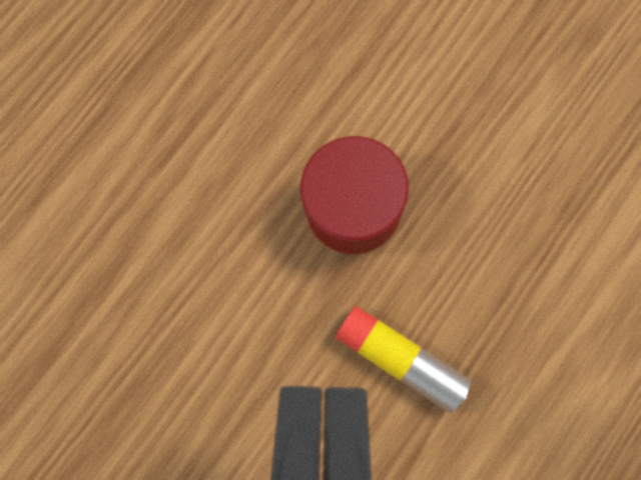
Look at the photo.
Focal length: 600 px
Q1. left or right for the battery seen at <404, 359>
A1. right

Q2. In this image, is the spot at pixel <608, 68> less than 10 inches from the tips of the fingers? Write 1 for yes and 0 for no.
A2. 1

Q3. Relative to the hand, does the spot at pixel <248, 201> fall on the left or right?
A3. left

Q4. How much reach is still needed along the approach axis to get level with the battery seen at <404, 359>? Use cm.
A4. around 5.5 centimeters

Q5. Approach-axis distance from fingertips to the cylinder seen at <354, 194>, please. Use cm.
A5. around 8.2 centimeters

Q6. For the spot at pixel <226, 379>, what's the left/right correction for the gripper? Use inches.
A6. left: 1.5 inches

